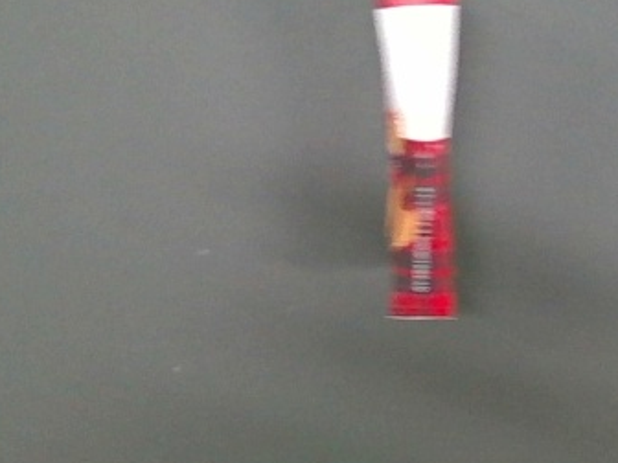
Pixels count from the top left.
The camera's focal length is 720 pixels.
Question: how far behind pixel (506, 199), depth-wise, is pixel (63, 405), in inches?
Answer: 5.1

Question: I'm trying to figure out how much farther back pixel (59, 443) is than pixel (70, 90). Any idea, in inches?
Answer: 4.5

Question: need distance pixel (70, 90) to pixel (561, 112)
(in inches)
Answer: 14.0

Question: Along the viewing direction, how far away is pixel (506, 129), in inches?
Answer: 20.0

